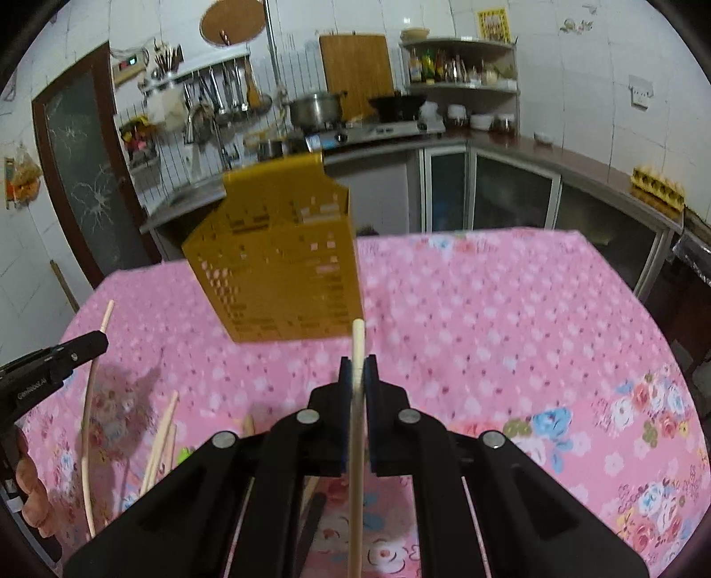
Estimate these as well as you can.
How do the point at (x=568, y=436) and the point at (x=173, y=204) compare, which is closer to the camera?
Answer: point at (x=568, y=436)
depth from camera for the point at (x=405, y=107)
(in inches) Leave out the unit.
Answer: 44.2
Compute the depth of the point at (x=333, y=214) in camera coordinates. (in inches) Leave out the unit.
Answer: 10.6
